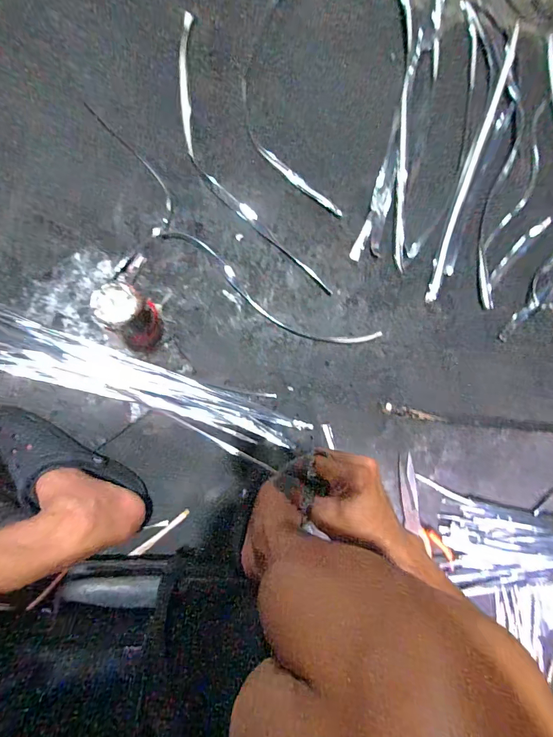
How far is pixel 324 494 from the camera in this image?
356mm

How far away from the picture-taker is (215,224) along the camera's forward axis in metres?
0.575

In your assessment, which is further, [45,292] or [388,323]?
[388,323]

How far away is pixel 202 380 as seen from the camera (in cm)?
58.2

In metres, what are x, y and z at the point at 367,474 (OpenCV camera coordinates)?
(0.086, 0.100, 0.345)

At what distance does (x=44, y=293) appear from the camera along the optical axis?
0.520 meters

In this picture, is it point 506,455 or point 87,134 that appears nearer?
point 87,134

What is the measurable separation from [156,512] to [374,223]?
57.6cm

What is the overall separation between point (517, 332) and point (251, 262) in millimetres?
445

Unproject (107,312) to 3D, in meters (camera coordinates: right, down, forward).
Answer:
(-0.182, -0.060, 0.396)

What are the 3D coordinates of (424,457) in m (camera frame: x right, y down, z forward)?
(0.243, 0.147, 0.604)

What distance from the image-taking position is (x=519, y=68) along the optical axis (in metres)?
0.614

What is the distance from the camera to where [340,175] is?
601mm

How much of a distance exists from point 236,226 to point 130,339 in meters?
0.239

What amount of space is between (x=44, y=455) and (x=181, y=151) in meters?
0.501

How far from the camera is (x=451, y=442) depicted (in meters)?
0.601

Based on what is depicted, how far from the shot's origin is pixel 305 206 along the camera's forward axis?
0.593 metres

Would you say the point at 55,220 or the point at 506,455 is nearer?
the point at 55,220

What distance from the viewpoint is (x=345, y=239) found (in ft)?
1.959

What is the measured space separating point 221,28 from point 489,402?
0.717 metres

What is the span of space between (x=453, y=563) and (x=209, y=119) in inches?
31.89
